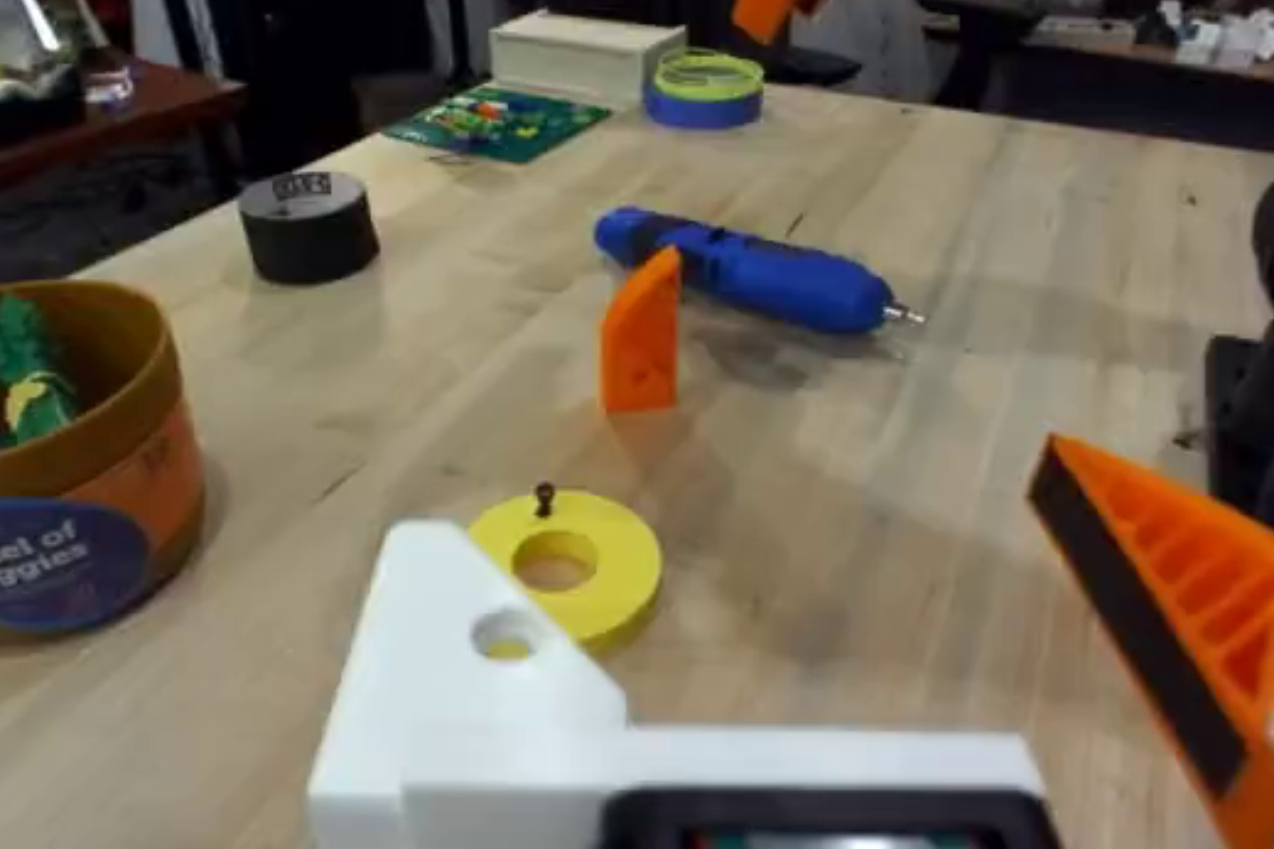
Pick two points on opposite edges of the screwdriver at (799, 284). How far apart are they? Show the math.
Real size ≈ 22.4 cm
Opposite edges: (598, 229), (924, 319)
Size in the image = √((924 − 598)² + (319 − 229)²) = 338 px
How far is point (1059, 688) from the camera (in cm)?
34.4
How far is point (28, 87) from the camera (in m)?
1.16
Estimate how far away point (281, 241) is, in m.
0.60
